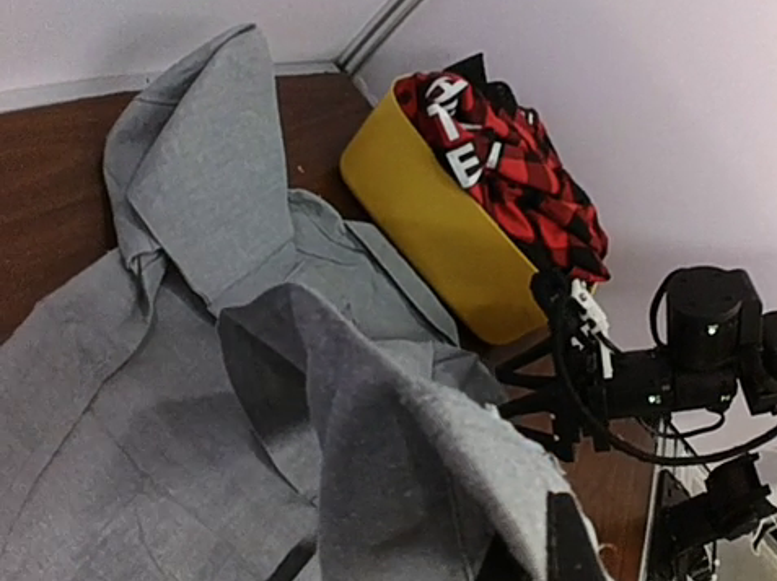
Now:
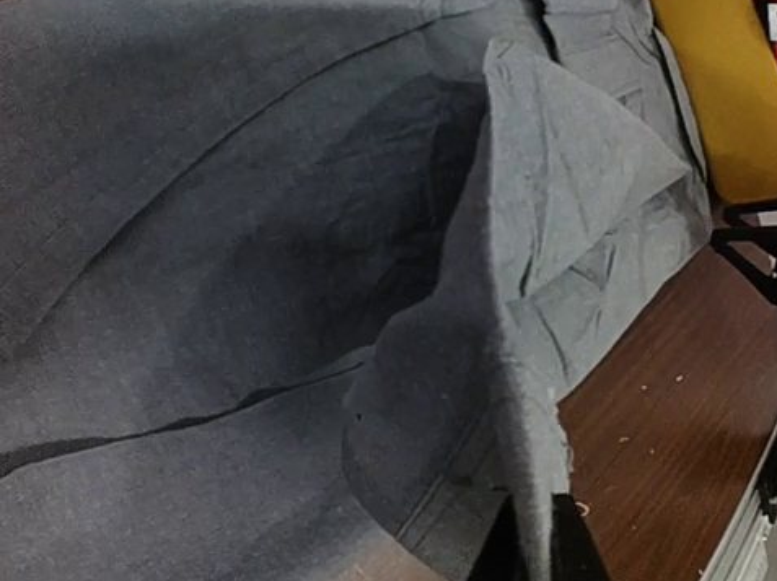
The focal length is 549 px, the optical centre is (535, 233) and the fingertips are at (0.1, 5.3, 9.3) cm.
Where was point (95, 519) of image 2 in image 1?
out of view
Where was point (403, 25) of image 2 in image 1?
[69, 419]
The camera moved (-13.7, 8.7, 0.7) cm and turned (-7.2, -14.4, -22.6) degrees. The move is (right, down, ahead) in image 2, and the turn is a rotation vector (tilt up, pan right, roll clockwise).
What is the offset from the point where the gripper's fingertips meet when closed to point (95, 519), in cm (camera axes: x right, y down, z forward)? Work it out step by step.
Same point in image 1: out of view, so can't triangulate
Depth ≈ 11.9 cm
Right of the camera ≈ -14.0 cm
Down from the camera ≈ 9.1 cm
Offset = (right, down, depth) - fingertips = (-14.0, 9.1, 11.9) - (0.1, 5.3, 9.3) = (-14.1, 3.8, 2.6) cm
Would the fingertips close on that exact spot? no
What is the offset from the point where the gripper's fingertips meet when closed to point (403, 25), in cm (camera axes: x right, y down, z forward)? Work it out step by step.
Same point in image 1: (69, 419)
Lens distortion: too large to triangulate
Depth ≈ 27.0 cm
Right of the camera ≈ -7.0 cm
Down from the camera ≈ -11.0 cm
Offset = (right, down, depth) - fingertips = (-7.0, -11.0, 27.0) - (0.1, 5.3, 9.3) = (-7.1, -16.3, 17.7) cm
Would the fingertips close on that exact spot? no
